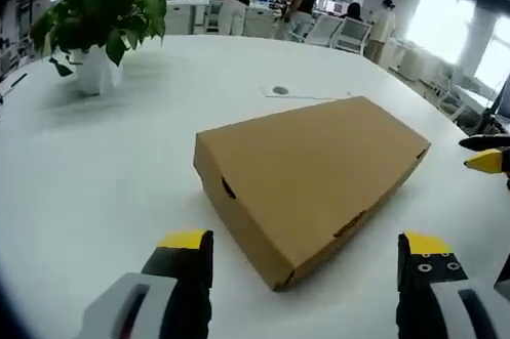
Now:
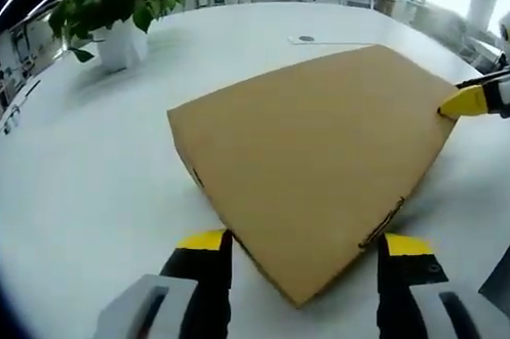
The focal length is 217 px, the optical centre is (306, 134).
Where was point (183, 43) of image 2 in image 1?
[158, 76]
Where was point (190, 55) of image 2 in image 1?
[161, 94]
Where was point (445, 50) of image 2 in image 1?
[425, 103]
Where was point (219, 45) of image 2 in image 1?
[191, 86]
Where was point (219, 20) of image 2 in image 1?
[200, 54]
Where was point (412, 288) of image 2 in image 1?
on the gripper
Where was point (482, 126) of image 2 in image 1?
[455, 198]
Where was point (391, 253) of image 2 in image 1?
on the gripper
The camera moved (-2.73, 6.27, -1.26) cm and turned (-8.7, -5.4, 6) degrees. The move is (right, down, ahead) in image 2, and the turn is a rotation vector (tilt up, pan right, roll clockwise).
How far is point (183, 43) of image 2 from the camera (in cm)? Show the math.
Match in image 1: (158, 76)
Lens distortion: too large to triangulate
Estimated depth ≈ 46.7 cm
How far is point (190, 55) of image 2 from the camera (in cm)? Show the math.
Match in image 1: (161, 94)
Lens distortion: too large to triangulate
Estimated depth ≈ 41.3 cm
